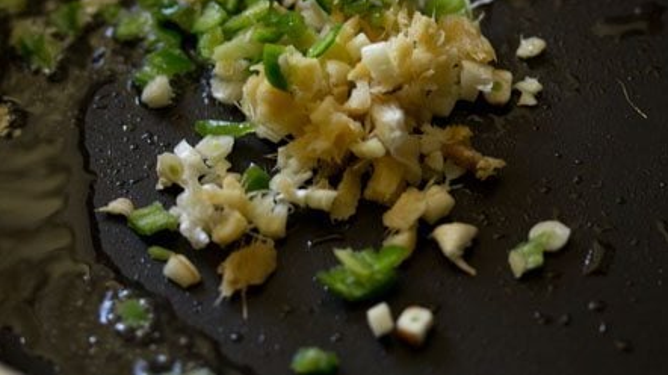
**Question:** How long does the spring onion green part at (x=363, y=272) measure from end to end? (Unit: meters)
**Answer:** It's about 0.012 m long.

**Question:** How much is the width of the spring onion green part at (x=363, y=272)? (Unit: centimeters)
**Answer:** I'd say 0.7 cm.

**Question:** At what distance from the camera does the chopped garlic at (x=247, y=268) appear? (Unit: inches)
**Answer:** Roughly 9.6 in.

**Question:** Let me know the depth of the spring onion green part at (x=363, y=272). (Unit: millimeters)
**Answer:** The spring onion green part at (x=363, y=272) sits about 241 mm away.

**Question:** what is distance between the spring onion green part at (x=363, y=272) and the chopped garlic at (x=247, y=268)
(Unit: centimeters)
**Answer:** Just about 1.6 cm.

